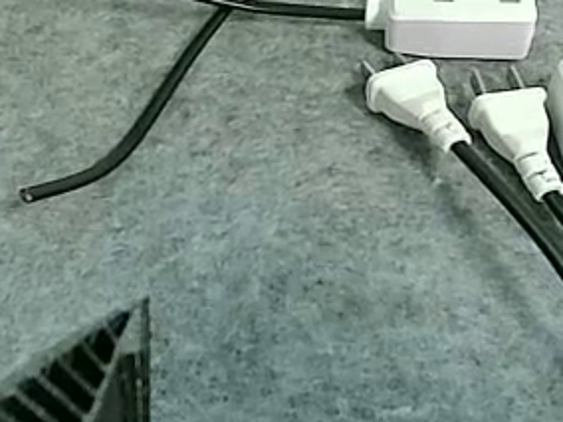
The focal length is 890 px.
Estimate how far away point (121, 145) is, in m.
0.29
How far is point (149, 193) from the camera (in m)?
0.28
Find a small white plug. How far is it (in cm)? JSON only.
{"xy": [409, 92], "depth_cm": 29.0}
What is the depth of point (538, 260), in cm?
26.7
